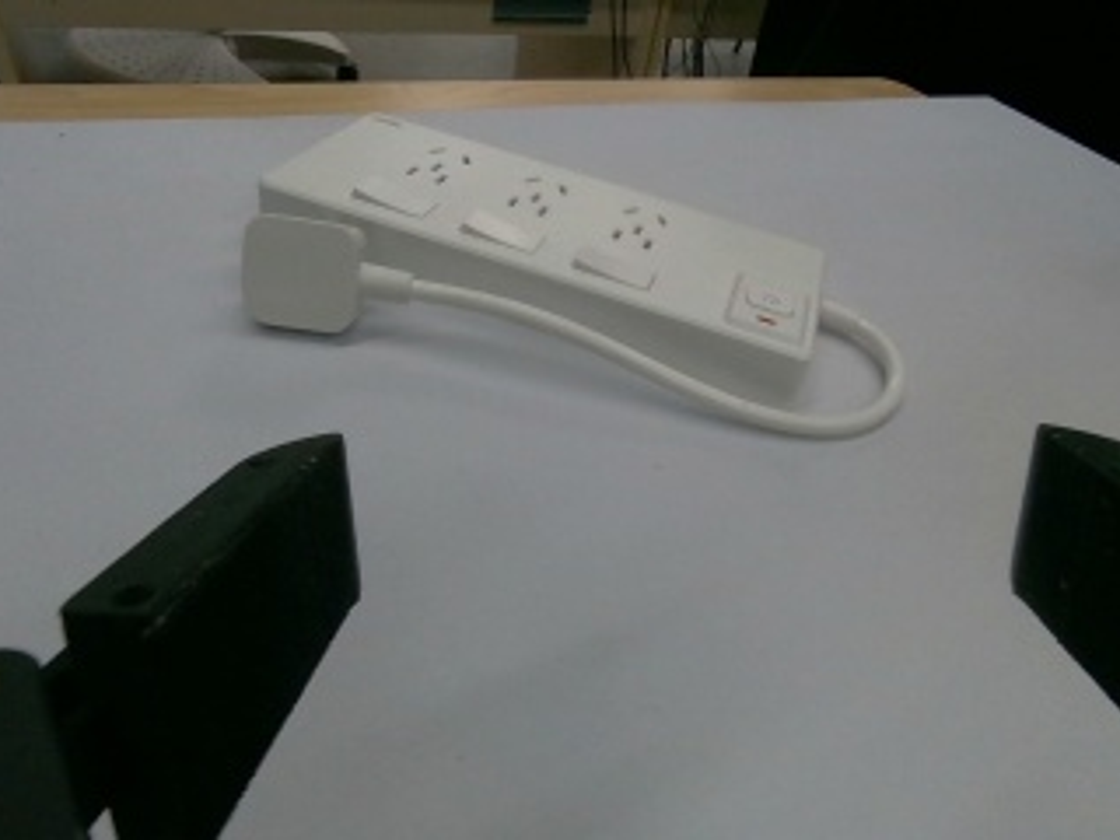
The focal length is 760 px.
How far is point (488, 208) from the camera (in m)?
0.29
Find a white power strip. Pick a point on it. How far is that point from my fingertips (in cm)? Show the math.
Where the fingertips would meet: pixel (670, 470), depth ≈ 11.4 cm
White power strip: pixel (673, 281), depth ≈ 28.1 cm
Forward = object depth - fingertip depth = 28.1 - 11.4 = 16.7 cm
Right of the fingertips ≈ 1.5 cm
Down from the fingertips ≈ -5.9 cm
Distance = sqrt(forward^2 + right^2 + down^2) = sqrt(16.7^2 + 1.5^2 + (-5.9)^2) = 17.8 cm
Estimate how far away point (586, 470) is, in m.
0.24
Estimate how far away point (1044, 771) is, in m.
0.19
